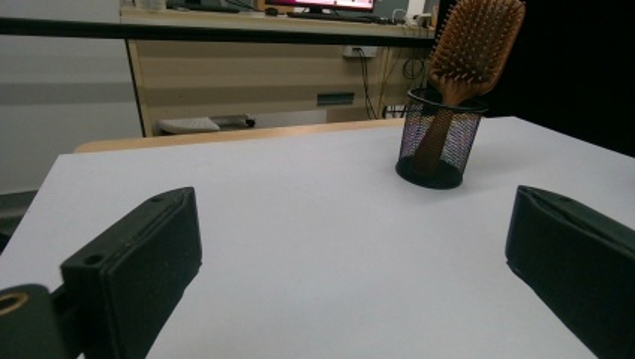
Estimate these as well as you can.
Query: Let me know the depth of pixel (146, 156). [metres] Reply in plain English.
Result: I'd say 0.399 m.
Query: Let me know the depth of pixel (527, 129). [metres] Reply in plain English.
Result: I'd say 0.622 m.
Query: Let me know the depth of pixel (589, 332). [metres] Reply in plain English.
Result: I'd say 0.069 m.
